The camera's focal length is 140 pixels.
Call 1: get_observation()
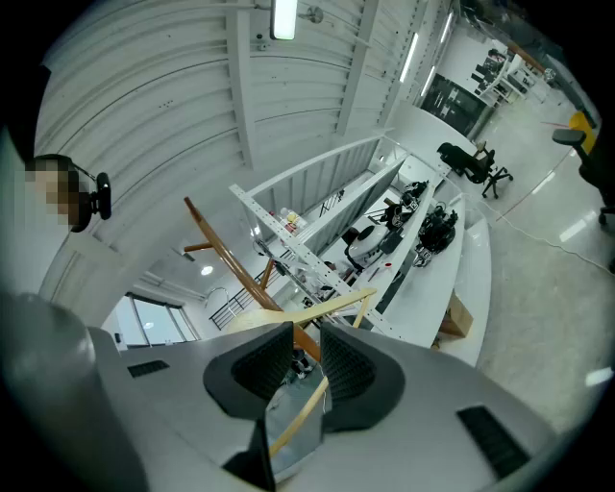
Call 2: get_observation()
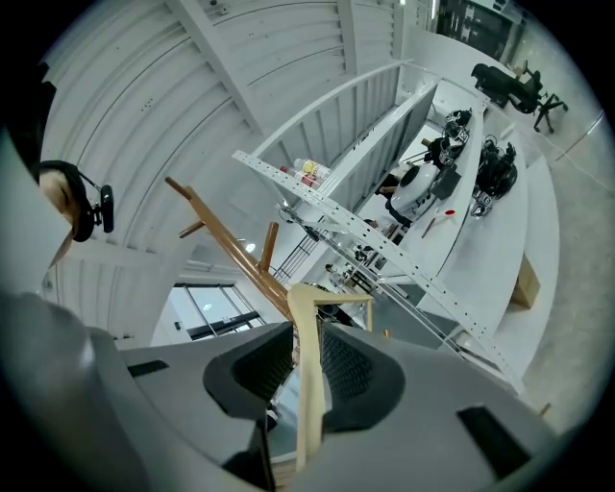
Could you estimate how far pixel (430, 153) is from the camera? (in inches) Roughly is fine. approx. 31 in
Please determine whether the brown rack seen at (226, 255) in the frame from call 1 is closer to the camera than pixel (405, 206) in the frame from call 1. yes
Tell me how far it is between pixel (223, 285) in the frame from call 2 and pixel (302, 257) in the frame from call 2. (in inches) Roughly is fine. approx. 121 in
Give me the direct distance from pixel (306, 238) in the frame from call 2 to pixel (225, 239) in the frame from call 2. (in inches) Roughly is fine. approx. 181 in
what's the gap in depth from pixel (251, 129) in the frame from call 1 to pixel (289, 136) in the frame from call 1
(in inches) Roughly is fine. approx. 25 in
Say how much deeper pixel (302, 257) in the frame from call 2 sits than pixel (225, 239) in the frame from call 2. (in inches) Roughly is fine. approx. 180 in
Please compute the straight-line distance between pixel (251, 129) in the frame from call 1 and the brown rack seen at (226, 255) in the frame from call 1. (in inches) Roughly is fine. approx. 56 in
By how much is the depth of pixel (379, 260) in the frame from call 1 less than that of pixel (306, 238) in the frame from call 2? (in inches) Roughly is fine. 152 in
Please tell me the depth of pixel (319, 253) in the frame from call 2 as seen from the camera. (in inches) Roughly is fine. approx. 180 in
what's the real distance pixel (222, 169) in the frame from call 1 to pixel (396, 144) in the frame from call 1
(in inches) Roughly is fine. approx. 89 in
